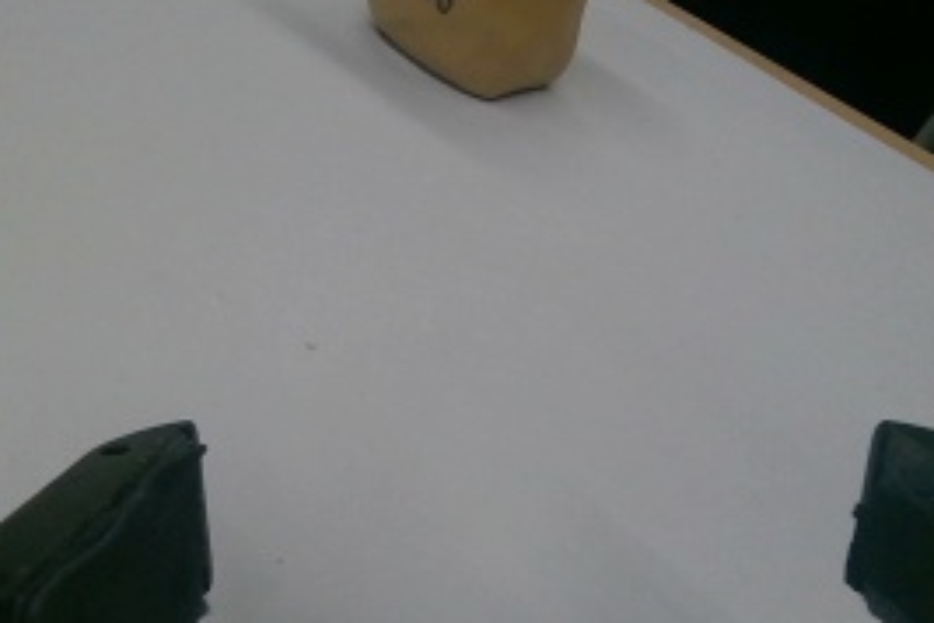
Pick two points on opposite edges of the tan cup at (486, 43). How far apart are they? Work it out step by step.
Actual size ≈ 7.2 cm
Edges: (390, 43), (575, 43)
Size in the image = 575 - 390 = 185 px
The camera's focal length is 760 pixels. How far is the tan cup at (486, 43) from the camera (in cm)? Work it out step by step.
Depth = focal length × actual size / size in the image = 760 × 7.2 / 185 = 29.6 cm
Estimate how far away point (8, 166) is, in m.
0.193
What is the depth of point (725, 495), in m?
0.182
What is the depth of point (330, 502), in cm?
15.1
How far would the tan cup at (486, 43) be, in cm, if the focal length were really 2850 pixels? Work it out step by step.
Depth = focal length × actual size / size in the image = 2850 × 7.2 / 185 = 110.9 cm
